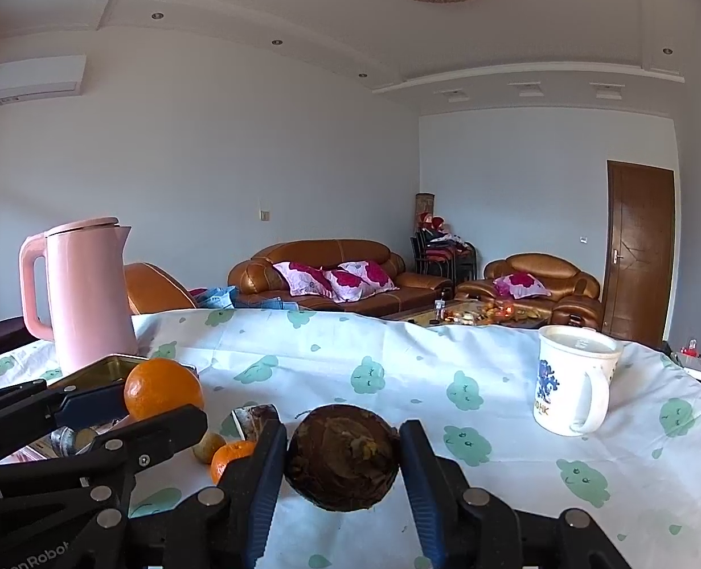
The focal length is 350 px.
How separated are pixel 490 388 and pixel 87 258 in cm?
56.1

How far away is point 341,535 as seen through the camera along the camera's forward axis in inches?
7.11

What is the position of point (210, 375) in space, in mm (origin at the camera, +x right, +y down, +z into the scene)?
(-188, 118, 432)

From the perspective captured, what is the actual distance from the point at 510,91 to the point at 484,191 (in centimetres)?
138.3

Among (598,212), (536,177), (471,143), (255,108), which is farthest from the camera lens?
(471,143)

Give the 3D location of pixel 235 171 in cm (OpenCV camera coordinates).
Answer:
(-98.1, -101.2, 283.2)

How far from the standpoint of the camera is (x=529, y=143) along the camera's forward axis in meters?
3.73

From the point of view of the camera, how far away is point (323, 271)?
2987 mm

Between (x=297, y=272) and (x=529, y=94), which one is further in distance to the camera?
(x=529, y=94)

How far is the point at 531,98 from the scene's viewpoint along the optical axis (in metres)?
3.43

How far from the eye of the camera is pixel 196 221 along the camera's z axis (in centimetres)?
261.3

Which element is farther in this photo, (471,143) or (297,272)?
(471,143)

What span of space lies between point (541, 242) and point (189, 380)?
4366 mm

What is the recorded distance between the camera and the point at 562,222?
11.713 ft

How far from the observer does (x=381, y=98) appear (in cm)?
410.4

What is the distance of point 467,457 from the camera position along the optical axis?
0.26m

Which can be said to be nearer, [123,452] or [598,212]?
[123,452]

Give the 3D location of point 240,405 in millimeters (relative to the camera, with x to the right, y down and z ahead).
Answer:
(-121, 131, 353)

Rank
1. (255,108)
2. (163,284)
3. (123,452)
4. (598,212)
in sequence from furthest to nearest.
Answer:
1. (598,212)
2. (255,108)
3. (163,284)
4. (123,452)

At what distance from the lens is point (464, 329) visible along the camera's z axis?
18.18 inches

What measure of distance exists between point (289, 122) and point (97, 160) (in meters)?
1.86

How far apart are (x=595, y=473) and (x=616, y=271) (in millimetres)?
4138

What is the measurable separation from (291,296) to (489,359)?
2.14 meters
